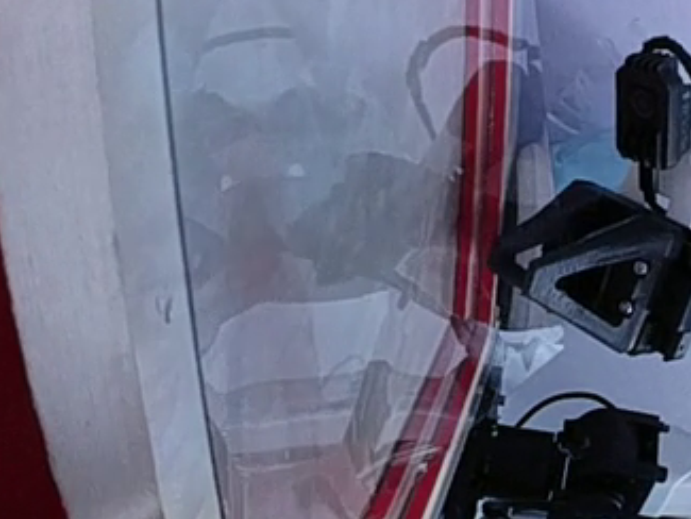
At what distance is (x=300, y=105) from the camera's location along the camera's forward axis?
0.519 feet

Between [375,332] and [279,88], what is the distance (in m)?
0.119

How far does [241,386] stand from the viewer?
14.9 cm

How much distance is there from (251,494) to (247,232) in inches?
2.45

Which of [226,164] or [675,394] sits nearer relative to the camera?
[226,164]

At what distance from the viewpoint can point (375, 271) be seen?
234mm

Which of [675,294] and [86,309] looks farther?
[675,294]

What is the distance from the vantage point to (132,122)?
0.331ft

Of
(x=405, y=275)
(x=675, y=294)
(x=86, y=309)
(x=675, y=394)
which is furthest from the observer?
(x=675, y=394)

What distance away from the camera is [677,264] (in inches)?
14.10

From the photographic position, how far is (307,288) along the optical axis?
17.8 centimetres

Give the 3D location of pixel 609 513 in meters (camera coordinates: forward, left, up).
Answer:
(0.552, -0.210, -0.203)

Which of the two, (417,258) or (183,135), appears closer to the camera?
(183,135)

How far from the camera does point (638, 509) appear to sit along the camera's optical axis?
550 millimetres

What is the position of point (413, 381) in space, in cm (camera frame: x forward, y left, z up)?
(31.6, -2.9, -5.2)

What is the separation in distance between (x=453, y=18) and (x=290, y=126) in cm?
17.7

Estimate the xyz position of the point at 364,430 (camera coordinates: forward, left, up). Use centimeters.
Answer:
(25.3, -0.7, -5.8)

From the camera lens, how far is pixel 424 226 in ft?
0.978

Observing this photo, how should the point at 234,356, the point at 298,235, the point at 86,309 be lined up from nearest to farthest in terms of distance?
1. the point at 86,309
2. the point at 234,356
3. the point at 298,235

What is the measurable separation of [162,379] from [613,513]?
20.89 inches

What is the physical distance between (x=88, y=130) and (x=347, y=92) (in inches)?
5.23

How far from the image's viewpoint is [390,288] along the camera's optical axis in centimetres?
25.6

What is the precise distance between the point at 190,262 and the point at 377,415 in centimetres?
15.9
